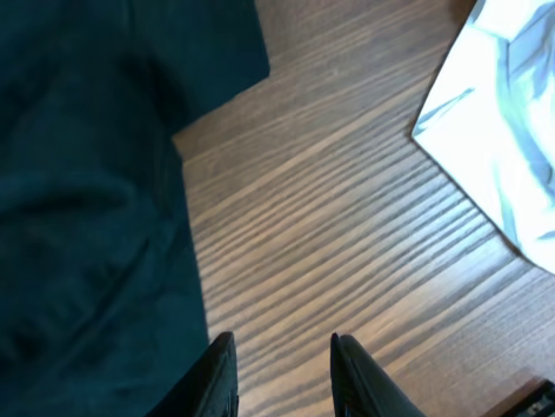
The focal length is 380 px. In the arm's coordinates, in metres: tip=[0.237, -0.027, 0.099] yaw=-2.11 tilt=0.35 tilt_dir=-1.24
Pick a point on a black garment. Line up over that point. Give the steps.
Black garment: at (65, 81)
Spot straight below the gripper: (245, 242)
Error right in the picture ≈ -0.080 m
Error up in the picture ≈ 0.079 m
Picture right, in the arm's axes = (cos(yaw), sin(yaw)) = (cos(-2.11), sin(-2.11)) = (-0.513, -0.858)
Picture up, in the arm's axes = (-sin(yaw), cos(yaw)) = (0.858, -0.513)
Move = error right * picture right + error up * picture up = -0.080 * (-0.513, -0.858) + 0.079 * (0.858, -0.513) = (0.109, 0.028) m
Goal = tip + move = (0.237, -0.027) + (0.109, 0.028) = (0.346, 0.001) m
Distance to move = sqrt(0.109^2 + 0.028^2) = 0.113 m
Lined up already (within 0.02 m)? 0.113 >= 0.02, so no
